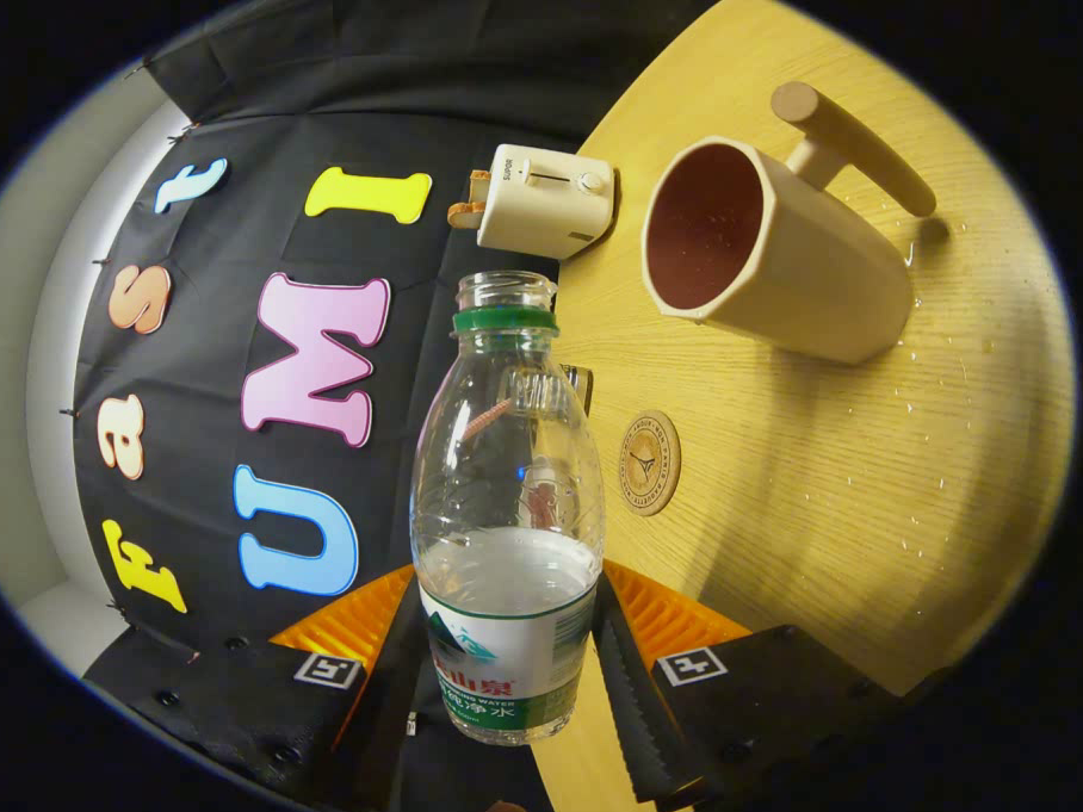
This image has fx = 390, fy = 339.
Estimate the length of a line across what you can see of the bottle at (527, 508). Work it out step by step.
True size ≈ 5.6 cm
Edges: (410, 508), (602, 508)
Size in pixels = 602 − 410 = 192 px
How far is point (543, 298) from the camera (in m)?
0.11
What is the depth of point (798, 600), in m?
0.12
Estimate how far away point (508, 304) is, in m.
0.11
